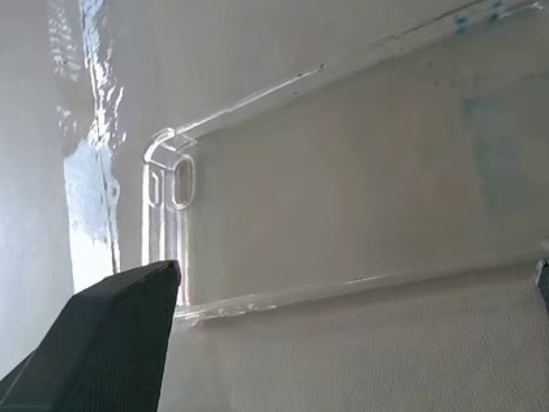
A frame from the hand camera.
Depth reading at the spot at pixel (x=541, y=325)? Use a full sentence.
The camera's distance to the spot at pixel (x=541, y=325) comes out to 3.7 inches.
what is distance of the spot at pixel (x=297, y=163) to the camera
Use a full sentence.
The estimated depth of the spot at pixel (x=297, y=163) from the camera is 5.2 inches.
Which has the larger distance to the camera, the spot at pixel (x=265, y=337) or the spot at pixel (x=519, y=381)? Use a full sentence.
Comparing the spot at pixel (x=265, y=337) with the spot at pixel (x=519, y=381), the object at greater depth is the spot at pixel (x=265, y=337).
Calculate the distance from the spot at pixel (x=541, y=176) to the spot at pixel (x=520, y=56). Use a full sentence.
The estimated distance from the spot at pixel (x=520, y=56) to the spot at pixel (x=541, y=176) is 1.0 inches.
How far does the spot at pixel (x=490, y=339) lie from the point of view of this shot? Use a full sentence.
The range from the camera to the spot at pixel (x=490, y=339) is 3.9 inches.
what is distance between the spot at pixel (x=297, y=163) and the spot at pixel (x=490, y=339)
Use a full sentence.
The direct distance between the spot at pixel (x=297, y=163) and the spot at pixel (x=490, y=339) works out to 2.5 inches.
